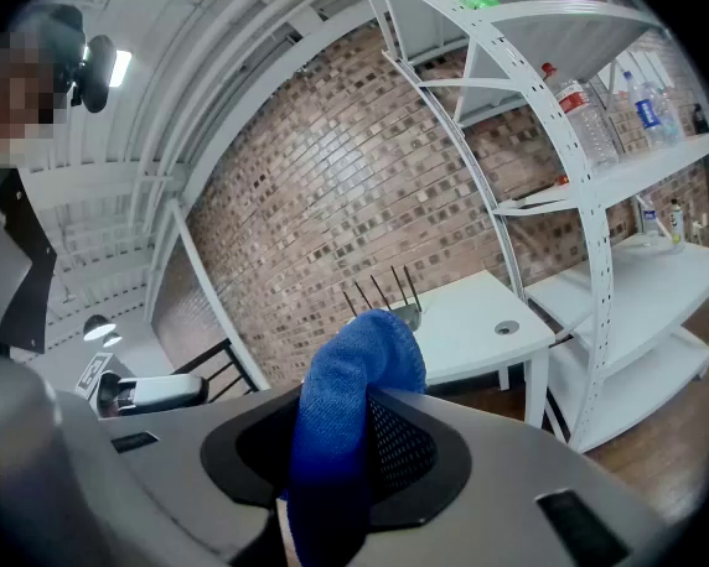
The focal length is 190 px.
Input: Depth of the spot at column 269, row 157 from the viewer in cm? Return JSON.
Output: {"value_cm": 110.2}
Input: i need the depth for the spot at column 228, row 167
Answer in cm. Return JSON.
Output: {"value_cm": 124.6}
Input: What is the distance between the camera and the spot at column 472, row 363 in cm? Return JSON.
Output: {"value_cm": 41.1}
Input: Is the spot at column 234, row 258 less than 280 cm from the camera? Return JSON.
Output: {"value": true}
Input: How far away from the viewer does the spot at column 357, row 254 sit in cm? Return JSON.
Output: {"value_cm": 109.6}
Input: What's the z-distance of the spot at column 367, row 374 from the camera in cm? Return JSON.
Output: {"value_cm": 9.9}
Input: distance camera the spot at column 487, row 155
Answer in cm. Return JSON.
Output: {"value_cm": 71.1}
